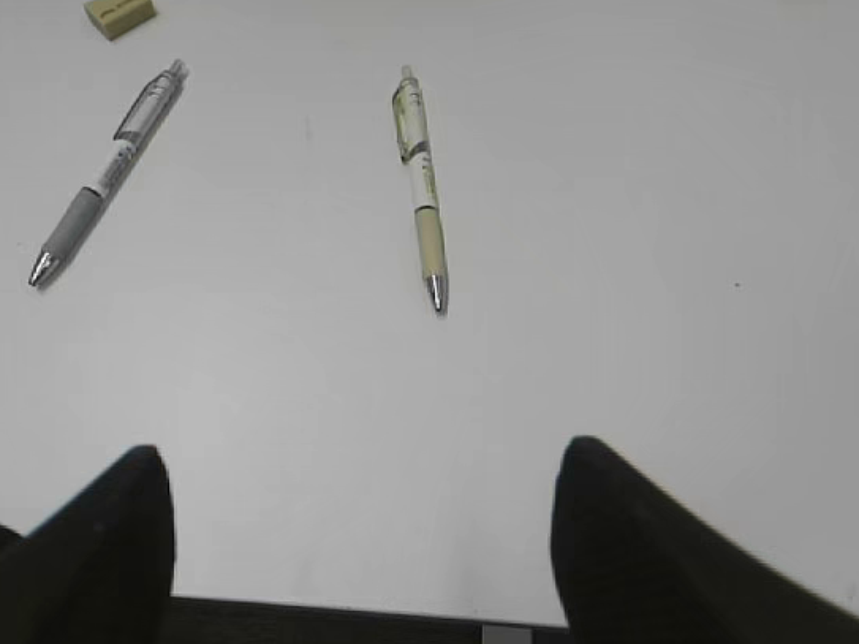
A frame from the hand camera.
Input: If the arm reached for the image centre instead of the eraser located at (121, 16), which way would it be off from the eraser, left or right?
Output: Right
Input: If you push the eraser toward the centre of the photo, on which side of it are you, right or left?
Output: Left
